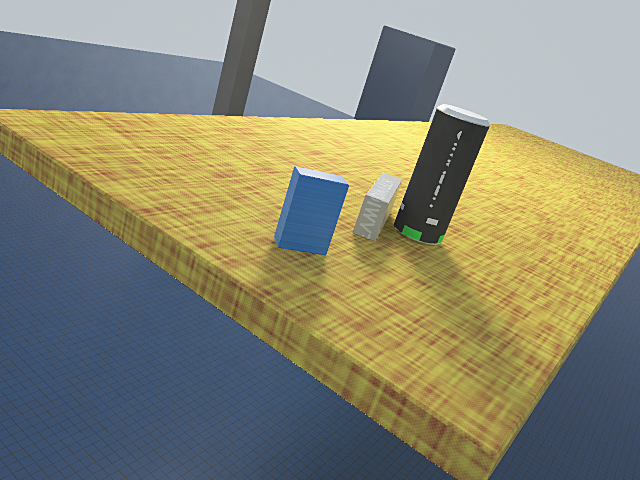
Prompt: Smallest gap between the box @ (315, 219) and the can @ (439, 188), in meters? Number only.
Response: 0.114

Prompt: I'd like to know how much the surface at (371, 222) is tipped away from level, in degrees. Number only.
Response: 90

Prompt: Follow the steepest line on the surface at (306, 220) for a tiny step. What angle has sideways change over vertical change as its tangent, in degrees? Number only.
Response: 0

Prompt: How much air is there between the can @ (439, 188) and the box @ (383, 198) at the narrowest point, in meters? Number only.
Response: 0.009

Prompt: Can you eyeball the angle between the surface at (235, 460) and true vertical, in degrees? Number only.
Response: 90

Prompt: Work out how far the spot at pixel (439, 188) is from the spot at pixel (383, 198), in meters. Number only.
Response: 0.057

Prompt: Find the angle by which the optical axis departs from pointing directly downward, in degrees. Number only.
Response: 68

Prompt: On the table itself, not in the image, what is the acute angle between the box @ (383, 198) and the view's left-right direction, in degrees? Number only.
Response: 75

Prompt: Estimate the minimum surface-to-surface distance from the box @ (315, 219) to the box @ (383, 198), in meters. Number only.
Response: 0.059

